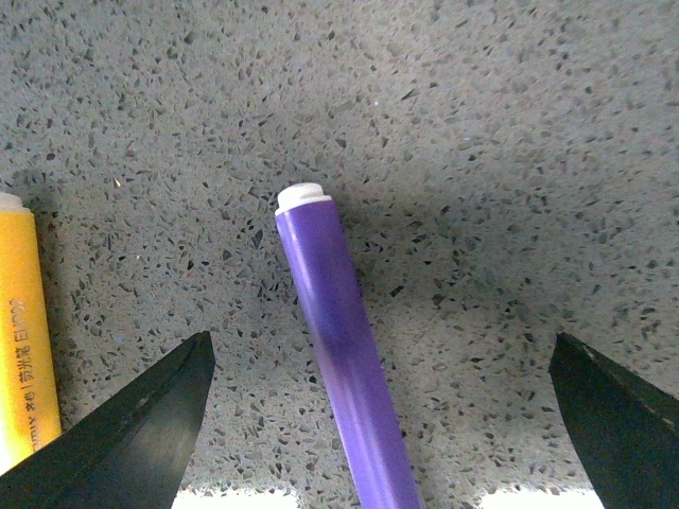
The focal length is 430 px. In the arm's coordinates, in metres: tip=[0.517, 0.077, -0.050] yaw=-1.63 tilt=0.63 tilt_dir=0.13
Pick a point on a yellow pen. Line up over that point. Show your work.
Yellow pen: at (29, 407)
Spot straight below the gripper: (376, 348)
Gap right in the image ~ -0.092 m
Gap up in the image ~ -0.018 m
Image right, in the arm's axes = (cos(yaw), sin(yaw)) = (cos(-1.63), sin(-1.63)) = (-0.059, -0.998)
Image up, in the arm's axes = (-sin(yaw), cos(yaw)) = (0.998, -0.059)
Move = gap right * image right + gap up * image up = -0.092 * (-0.059, -0.998) + (-0.018) * (0.998, -0.059) = (-0.013, 0.093) m
Goal = tip + move = (0.517, 0.077) + (-0.013, 0.093) = (0.504, 0.170) m
Distance to move = sqrt((-0.013)**2 + 0.093**2) = 0.094 m
Lined up already (within 0.02 m)? 0.094 >= 0.02, so no
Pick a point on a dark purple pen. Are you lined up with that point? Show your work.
Dark purple pen: at (308, 216)
Spot straight below the gripper: (376, 348)
Gap right in the image ~ -0.017 m
Gap up in the image ~ 0.032 m
Image right, in the arm's axes = (cos(yaw), sin(yaw)) = (cos(-1.63), sin(-1.63)) = (-0.059, -0.998)
Image up, in the arm's axes = (-sin(yaw), cos(yaw)) = (0.998, -0.059)
Move = gap right * image right + gap up * image up = -0.017 * (-0.059, -0.998) + 0.032 * (0.998, -0.059) = (0.033, 0.015) m
Goal = tip + move = (0.517, 0.077) + (0.033, 0.015) = (0.550, 0.092) m
Distance to move = sqrt(0.033**2 + 0.015**2) = 0.036 m
Lined up (within 0.02 m)? 0.036 >= 0.02, so no
